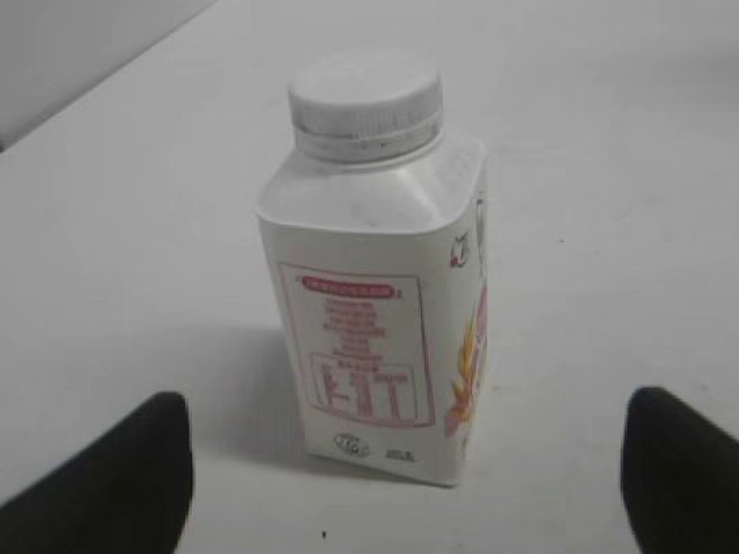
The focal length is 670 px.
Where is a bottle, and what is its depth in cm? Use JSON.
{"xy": [372, 210], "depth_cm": 17.0}
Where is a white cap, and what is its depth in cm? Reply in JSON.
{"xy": [362, 106], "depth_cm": 16.4}
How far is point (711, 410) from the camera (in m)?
0.24
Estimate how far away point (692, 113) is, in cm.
43.0
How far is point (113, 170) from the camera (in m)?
0.41
